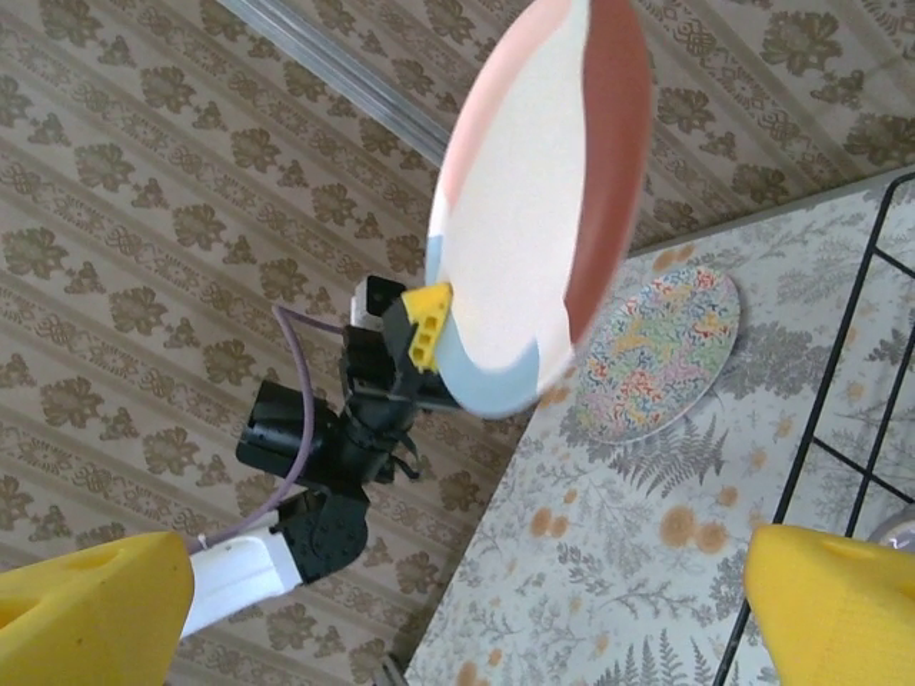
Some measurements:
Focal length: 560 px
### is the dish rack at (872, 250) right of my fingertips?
yes

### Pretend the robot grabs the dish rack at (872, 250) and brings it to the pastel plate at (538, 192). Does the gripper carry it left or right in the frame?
left

